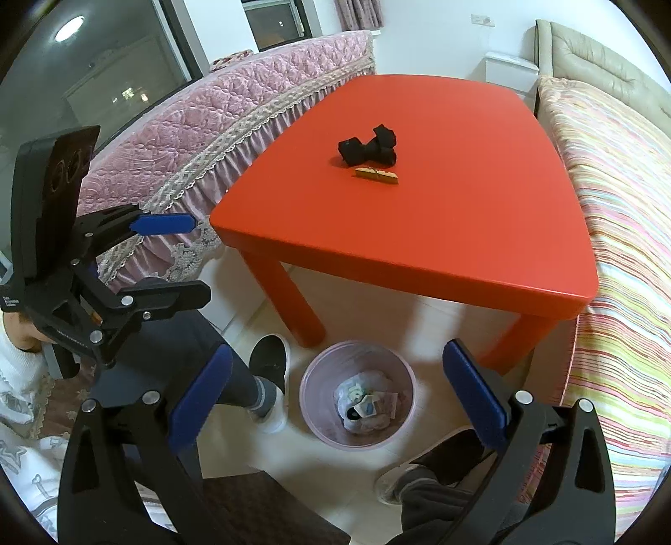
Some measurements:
I want to know how far the point at (324, 327) is from the point at (453, 361).
[a] 14.4 inches
[b] 8.0 inches
[c] 25.7 inches
[d] 4.5 inches
Answer:
[c] 25.7 inches
Based on this photo, what's the distance between the point at (180, 137) and the point at (291, 188)?
[a] 21.5 inches
[b] 46.3 inches
[c] 99.8 inches
[d] 9.9 inches
Answer:
[d] 9.9 inches
Verify: the point at (315, 104) has smaller depth from the camera than the point at (453, 361).
[a] No
[b] Yes
Answer:
[a] No
What distance is there between the point at (311, 369) and the point at (315, 104)?
[a] 26.1 inches
[b] 5.8 inches
[c] 12.3 inches
Answer:
[a] 26.1 inches
